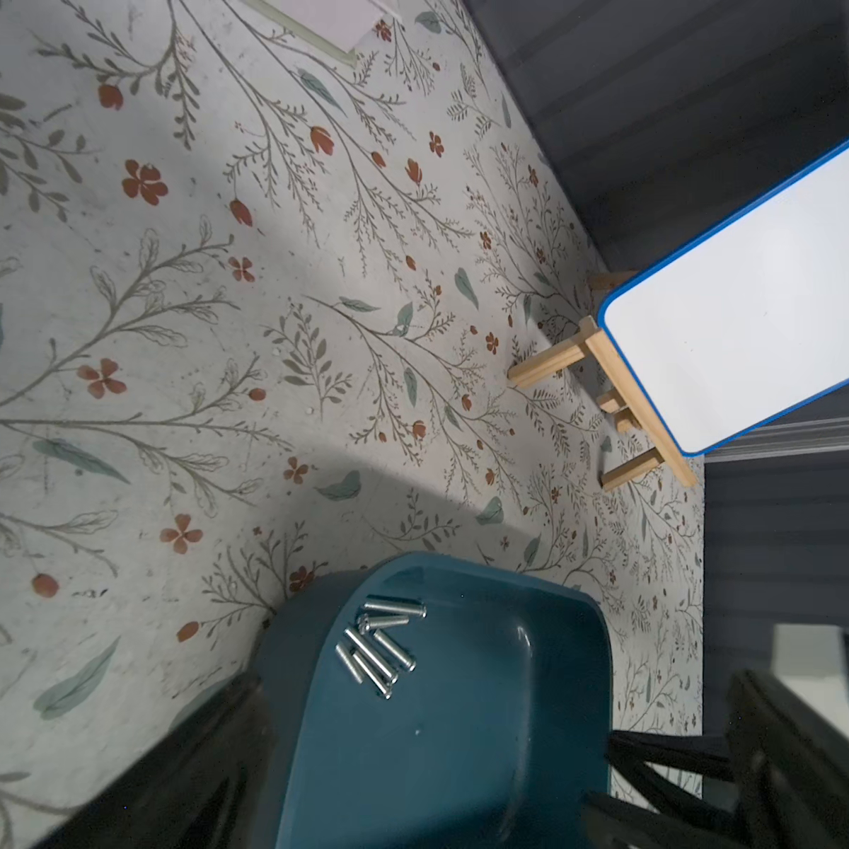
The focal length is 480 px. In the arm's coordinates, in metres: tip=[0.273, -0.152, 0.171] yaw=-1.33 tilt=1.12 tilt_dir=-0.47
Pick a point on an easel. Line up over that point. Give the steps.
Easel: at (620, 402)
Spot straight below the gripper: (172, 635)
Error right in the picture ≈ 0.293 m
Error up in the picture ≈ 0.153 m
Picture right, in the arm's axes = (cos(yaw), sin(yaw)) = (cos(-1.33), sin(-1.33)) = (0.238, -0.971)
Picture up, in the arm's axes = (-sin(yaw), cos(yaw)) = (0.971, 0.238)
Move = error right · picture right + error up · picture up = 0.293 · (0.238, -0.971) + 0.153 · (0.971, 0.238) = (0.218, -0.248) m
Goal = tip + move = (0.273, -0.152) + (0.218, -0.248) = (0.491, -0.400) m
Distance to move = √(0.218² + (-0.248)²) = 0.330 m
Lined up already (within 0.02 m)? 0.330 ≥ 0.02, so no
